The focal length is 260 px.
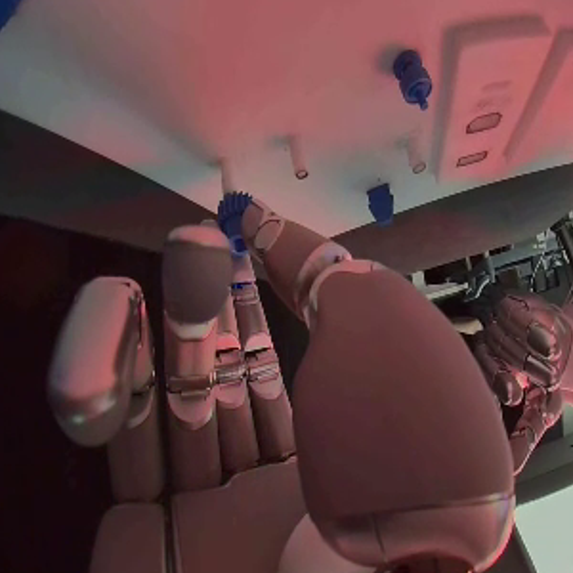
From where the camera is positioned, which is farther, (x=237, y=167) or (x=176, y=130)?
(x=237, y=167)

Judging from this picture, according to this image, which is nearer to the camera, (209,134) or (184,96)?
(184,96)

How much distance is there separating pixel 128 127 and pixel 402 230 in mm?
292

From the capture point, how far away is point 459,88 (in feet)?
0.308

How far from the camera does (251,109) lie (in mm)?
107

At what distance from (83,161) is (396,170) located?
0.195 metres

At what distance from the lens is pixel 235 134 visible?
11.9 centimetres

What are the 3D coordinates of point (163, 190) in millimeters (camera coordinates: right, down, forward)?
(-75, -48, 144)

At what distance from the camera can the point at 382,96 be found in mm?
109

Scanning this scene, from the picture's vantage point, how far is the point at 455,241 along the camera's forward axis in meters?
0.387

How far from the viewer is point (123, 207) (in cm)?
14.7

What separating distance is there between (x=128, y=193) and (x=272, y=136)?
9.0 cm

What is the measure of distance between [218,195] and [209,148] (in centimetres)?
4.0

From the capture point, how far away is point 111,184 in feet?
0.413

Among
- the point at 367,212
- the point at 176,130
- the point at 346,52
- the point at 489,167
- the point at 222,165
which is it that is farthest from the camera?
the point at 367,212

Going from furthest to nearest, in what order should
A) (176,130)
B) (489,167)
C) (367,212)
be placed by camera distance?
(367,212)
(489,167)
(176,130)

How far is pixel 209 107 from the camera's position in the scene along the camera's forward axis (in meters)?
0.100

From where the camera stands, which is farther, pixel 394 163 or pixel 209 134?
pixel 394 163

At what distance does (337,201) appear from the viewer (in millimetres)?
204

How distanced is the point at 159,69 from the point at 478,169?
0.705ft

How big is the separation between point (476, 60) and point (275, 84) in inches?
3.48

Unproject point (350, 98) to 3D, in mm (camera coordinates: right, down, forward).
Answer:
(29, -73, 109)

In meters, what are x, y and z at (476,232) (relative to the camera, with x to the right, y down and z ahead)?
(0.309, -0.077, 0.349)
